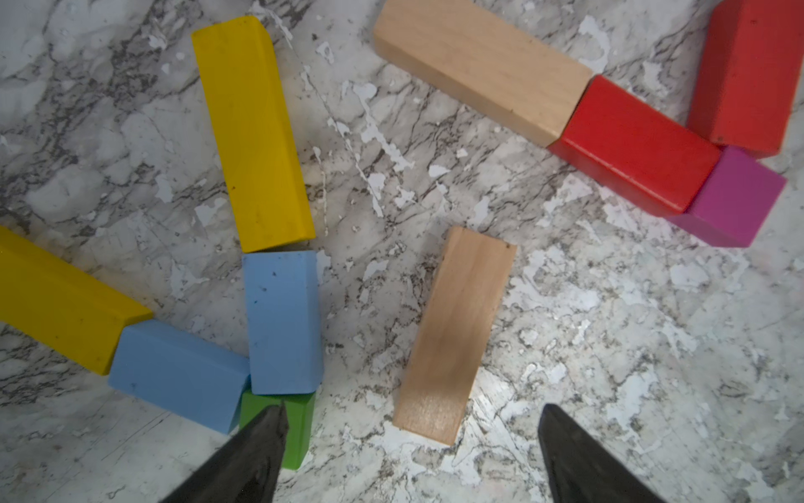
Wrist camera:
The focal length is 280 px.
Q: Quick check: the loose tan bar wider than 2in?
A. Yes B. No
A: B. No
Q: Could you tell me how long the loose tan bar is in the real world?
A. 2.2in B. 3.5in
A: B. 3.5in
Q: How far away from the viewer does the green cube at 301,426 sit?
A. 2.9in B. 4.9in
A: B. 4.9in
